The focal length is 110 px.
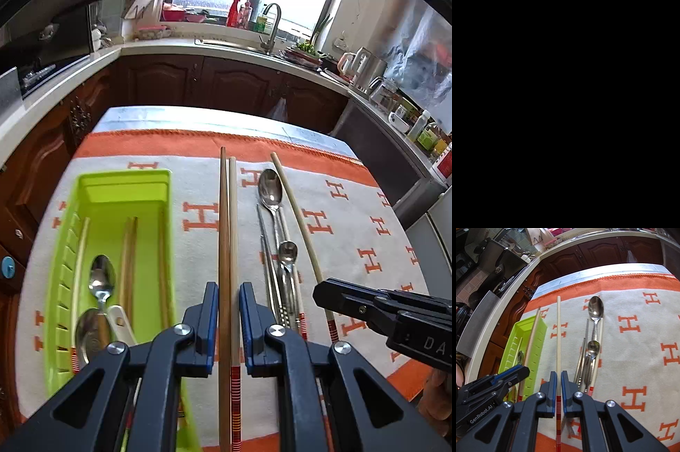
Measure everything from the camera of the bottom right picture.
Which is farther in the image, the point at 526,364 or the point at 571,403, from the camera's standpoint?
the point at 526,364

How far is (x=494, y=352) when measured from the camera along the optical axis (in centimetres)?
39.6

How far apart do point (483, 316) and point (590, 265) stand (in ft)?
2.872

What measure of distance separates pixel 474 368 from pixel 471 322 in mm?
209

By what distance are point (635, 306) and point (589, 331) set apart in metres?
0.135

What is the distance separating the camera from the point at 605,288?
27.7 centimetres

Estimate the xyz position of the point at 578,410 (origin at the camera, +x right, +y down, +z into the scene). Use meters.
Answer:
(0.009, 0.052, 0.065)

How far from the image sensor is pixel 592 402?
6.8cm

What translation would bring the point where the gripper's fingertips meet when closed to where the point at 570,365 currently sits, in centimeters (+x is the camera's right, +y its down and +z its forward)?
(1.7, 0.9, 8.8)

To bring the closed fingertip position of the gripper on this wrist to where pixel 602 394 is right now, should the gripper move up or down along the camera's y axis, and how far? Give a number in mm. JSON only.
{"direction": "down", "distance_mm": 48}

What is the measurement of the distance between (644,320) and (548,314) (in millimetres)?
281

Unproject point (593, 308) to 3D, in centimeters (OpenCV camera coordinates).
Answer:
(6.2, -7.4, 23.8)

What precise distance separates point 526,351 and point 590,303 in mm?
190

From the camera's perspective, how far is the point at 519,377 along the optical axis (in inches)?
5.31

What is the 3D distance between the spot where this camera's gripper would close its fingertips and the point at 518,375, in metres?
0.061

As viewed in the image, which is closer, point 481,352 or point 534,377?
point 534,377

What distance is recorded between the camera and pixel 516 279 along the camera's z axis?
21.00 inches

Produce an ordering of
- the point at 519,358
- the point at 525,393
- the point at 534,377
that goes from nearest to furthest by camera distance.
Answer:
the point at 525,393, the point at 534,377, the point at 519,358

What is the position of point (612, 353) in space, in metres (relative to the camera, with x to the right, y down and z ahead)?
(0.085, 0.025, 0.188)

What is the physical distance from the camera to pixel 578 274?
15.71 inches

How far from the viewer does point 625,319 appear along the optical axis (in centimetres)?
20.7

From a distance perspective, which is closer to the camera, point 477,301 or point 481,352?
point 481,352

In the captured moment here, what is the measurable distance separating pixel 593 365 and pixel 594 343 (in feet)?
0.132

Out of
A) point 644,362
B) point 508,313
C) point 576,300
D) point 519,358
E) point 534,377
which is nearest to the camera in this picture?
point 644,362

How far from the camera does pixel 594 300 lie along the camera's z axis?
240 mm

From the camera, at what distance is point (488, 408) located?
63 millimetres

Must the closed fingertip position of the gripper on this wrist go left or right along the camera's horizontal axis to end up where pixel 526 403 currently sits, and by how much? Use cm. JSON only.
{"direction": "left", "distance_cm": 1.9}
